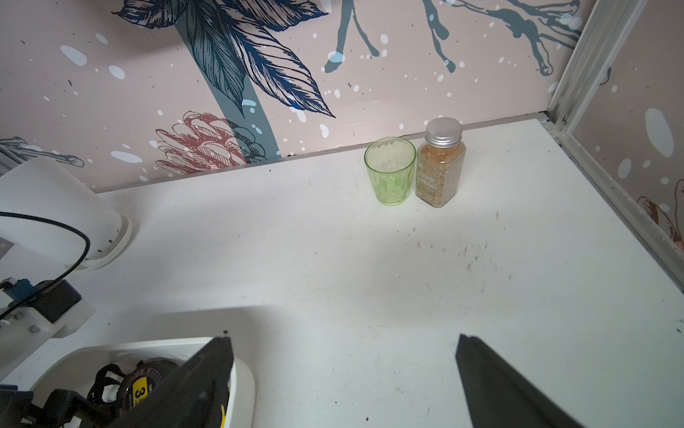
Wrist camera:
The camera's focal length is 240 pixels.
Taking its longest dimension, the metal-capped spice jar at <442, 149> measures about one hundred sixteen millimetres.
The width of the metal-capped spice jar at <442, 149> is sixty millimetres.
